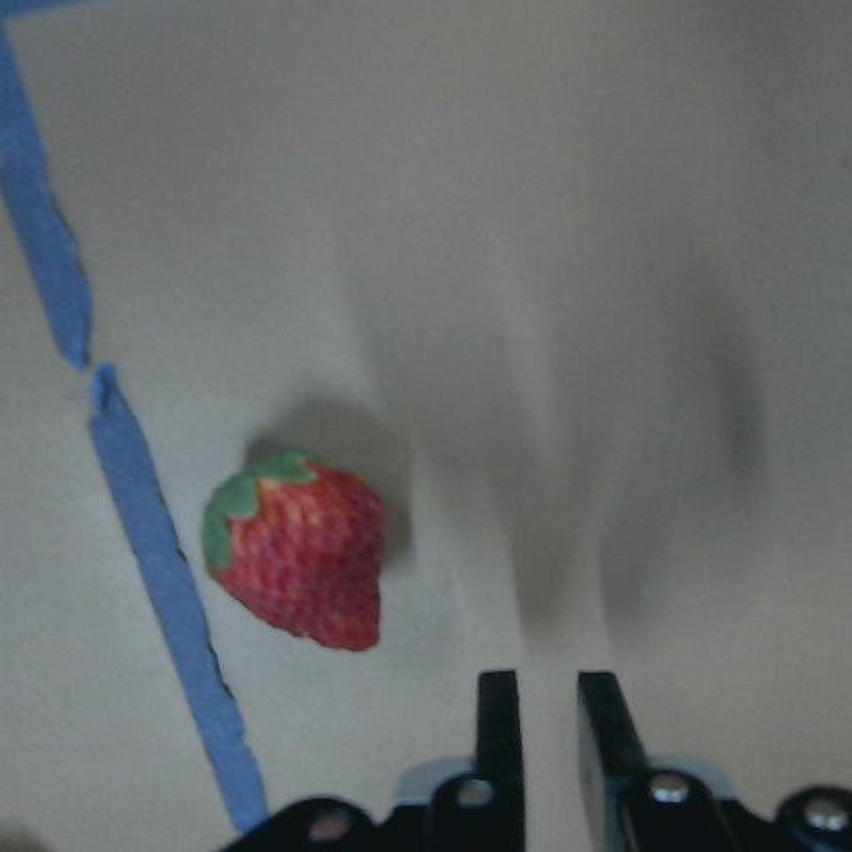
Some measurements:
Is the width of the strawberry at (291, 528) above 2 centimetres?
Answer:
yep
